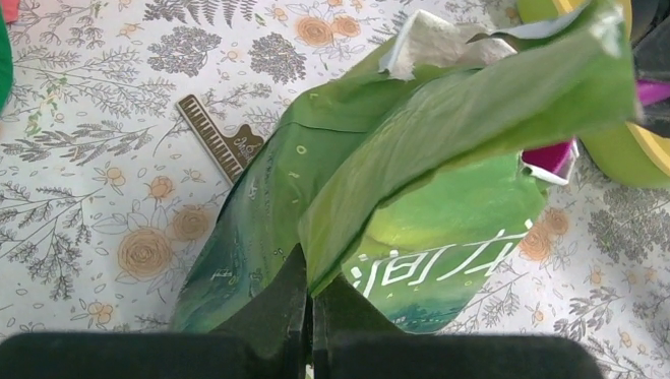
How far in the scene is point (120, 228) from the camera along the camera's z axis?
0.330 m

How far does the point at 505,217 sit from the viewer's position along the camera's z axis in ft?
0.586

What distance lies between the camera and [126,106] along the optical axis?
14.61 inches

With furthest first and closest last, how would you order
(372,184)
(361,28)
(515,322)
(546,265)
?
(361,28) → (546,265) → (515,322) → (372,184)

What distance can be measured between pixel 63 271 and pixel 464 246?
0.280m

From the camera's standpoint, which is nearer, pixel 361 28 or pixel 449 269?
pixel 449 269

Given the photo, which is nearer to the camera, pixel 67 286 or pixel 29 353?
pixel 29 353

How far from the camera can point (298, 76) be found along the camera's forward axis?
1.444 ft

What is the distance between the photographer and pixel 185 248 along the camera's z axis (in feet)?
1.113

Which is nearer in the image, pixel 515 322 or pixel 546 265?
pixel 515 322

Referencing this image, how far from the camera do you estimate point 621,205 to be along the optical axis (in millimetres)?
505

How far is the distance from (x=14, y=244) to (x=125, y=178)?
0.089 metres

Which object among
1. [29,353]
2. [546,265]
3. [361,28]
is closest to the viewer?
[29,353]

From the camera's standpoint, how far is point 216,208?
0.359 metres

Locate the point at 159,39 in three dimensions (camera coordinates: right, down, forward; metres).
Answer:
(-0.167, -0.142, 0.408)

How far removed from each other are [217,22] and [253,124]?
12.1 cm

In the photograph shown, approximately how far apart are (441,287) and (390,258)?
4.5cm

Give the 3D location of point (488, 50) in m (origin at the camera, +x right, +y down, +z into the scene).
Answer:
(0.052, -0.048, 0.151)

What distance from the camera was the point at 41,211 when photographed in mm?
317

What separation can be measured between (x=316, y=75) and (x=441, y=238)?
0.309 metres

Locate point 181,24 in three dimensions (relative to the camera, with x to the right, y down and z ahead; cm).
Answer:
(-15.0, -16.1, 42.3)

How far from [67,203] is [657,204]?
0.618 m

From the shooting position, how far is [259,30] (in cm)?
44.8
